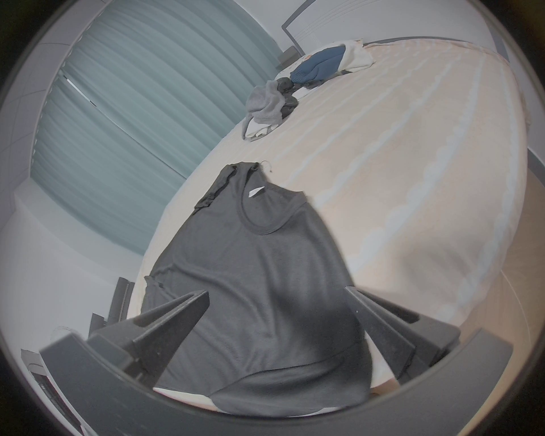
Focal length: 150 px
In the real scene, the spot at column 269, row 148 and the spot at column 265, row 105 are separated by 17.0 cm, point to point.
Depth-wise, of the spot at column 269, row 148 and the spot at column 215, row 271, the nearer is the spot at column 215, row 271.
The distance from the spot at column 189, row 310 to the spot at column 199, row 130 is 168.1 cm.
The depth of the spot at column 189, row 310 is 6.6 cm.
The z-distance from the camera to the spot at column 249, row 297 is 14.2 cm.
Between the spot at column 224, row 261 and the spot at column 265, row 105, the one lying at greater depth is the spot at column 265, row 105.
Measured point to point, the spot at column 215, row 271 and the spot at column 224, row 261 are 2.3 cm apart.
